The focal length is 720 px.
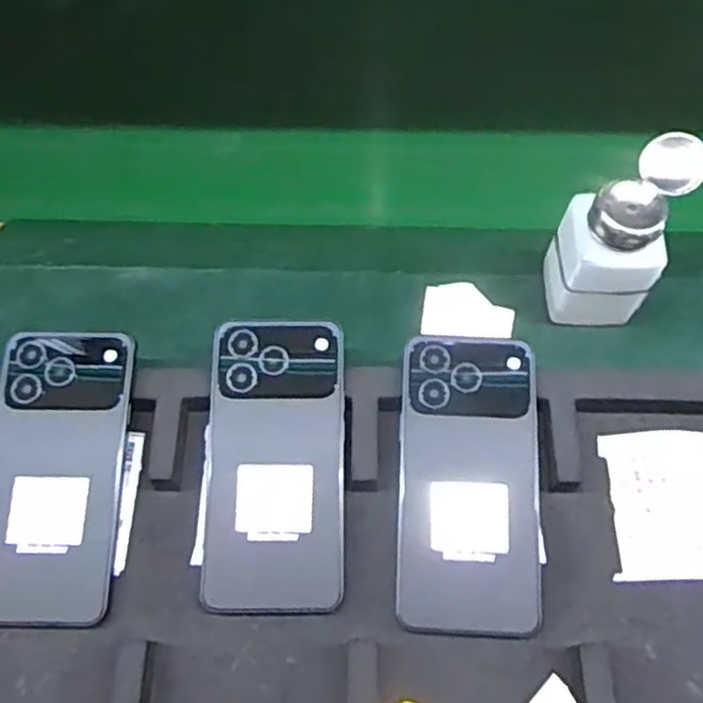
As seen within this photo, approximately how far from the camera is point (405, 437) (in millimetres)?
404

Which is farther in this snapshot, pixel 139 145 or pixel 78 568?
pixel 139 145

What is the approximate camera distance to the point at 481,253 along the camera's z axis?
1.599 feet

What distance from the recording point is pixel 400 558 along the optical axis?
385mm

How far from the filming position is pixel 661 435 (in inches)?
16.88

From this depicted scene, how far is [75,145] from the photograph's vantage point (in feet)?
1.873

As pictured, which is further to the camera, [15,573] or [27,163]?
[27,163]

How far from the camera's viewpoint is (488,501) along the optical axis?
39.2cm

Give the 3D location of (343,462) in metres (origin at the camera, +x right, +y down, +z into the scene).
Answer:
(-0.005, 0.062, 0.402)

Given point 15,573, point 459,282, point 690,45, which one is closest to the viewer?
point 15,573

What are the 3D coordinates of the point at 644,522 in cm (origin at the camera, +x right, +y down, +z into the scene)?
(16.5, 9.6, 40.3)

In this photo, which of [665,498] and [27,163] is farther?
[27,163]

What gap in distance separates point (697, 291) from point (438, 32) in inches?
19.37

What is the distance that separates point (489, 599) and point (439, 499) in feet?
0.190

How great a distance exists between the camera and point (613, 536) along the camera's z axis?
1.322ft

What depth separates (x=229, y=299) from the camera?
49.0cm

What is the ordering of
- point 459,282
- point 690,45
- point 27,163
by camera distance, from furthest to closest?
point 690,45 → point 27,163 → point 459,282

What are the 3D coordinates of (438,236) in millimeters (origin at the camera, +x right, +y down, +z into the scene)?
(60, -79, 490)

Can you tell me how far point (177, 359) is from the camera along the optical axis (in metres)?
0.466

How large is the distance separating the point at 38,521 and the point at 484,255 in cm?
31.9

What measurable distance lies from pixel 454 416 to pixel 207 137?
330mm

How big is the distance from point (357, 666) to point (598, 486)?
171 millimetres

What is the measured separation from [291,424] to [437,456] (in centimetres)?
8.5
